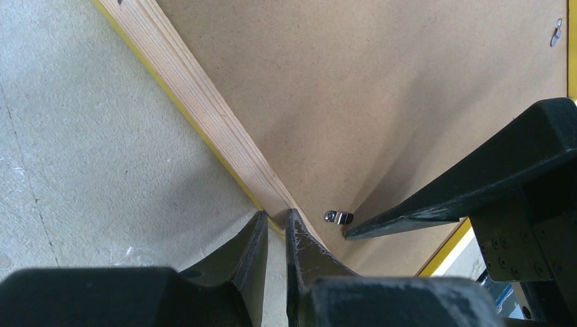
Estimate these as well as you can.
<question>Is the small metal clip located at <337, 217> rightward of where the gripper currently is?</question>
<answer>Yep</answer>
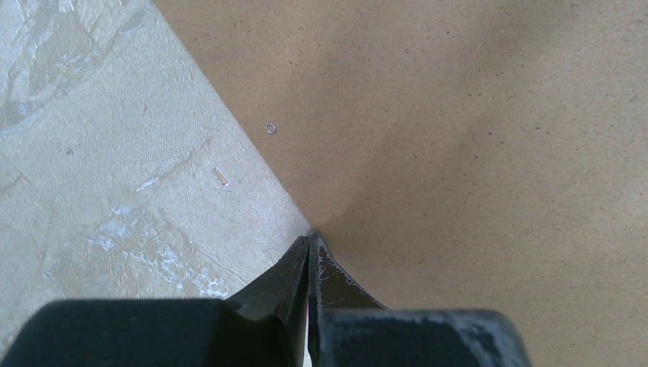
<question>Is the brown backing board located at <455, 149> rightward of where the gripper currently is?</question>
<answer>Yep</answer>
